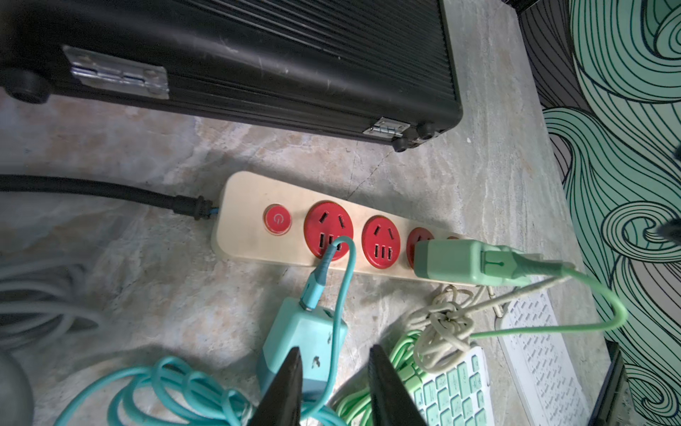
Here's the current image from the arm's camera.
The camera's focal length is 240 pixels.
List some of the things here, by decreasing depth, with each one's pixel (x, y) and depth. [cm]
1. white power strip: [551, 393], 33.0 cm
2. green keypad: [475, 382], 24.9 cm
3. green keypad: [462, 370], 24.1 cm
4. green keypad: [467, 404], 23.9 cm
5. green keypad: [452, 376], 23.2 cm
6. green keypad: [443, 396], 22.2 cm
7. green keypad: [429, 389], 21.4 cm
8. black case: [382, 71], 15.7 cm
9. green power adapter: [473, 262], 14.8 cm
10. teal power adapter: [303, 324], 13.6 cm
11. teal cable: [308, 409], 13.2 cm
12. white power strip: [240, 231], 13.0 cm
13. green cable: [211, 404], 11.9 cm

